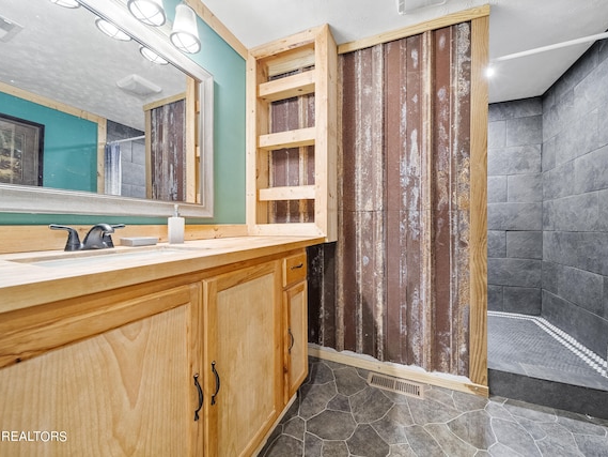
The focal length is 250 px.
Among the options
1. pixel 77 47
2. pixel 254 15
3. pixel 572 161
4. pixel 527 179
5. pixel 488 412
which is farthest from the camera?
pixel 527 179

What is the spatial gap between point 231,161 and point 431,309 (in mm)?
1731

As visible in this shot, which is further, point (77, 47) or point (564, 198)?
point (564, 198)

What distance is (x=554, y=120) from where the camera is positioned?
2.34 m

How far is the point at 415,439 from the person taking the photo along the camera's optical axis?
1243 millimetres

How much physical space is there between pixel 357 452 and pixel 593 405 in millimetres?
1357

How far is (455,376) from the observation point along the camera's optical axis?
5.32ft

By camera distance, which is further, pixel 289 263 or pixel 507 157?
pixel 507 157

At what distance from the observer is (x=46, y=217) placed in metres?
0.98

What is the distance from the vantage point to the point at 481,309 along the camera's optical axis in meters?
1.55

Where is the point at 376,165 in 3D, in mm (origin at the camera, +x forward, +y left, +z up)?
(1820, -533, 460)

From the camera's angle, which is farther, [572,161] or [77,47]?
[572,161]

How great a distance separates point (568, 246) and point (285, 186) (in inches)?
97.9

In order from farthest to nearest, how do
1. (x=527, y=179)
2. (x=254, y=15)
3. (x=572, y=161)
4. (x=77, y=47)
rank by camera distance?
(x=527, y=179), (x=572, y=161), (x=254, y=15), (x=77, y=47)

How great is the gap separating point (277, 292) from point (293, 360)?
45 centimetres

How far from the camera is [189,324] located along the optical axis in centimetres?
77

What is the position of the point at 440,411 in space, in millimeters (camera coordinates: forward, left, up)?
(1417, -784, -1042)

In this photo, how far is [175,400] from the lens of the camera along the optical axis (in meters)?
0.74

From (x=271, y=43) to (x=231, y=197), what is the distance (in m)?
1.21

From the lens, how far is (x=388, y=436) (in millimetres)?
1265

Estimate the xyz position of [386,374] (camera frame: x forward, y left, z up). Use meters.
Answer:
(1.76, -0.58, -1.02)

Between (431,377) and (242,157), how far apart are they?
6.67ft

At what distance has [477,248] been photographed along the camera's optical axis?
1562 mm
